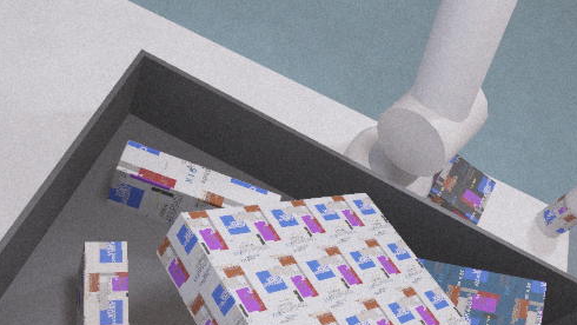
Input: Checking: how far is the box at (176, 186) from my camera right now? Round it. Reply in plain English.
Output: About 71cm from the camera.
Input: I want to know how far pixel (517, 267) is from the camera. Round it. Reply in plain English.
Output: Roughly 79cm from the viewpoint.
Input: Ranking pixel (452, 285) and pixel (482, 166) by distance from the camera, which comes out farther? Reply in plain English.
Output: I'd go with pixel (482, 166).
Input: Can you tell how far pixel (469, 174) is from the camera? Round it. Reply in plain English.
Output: Approximately 92cm.
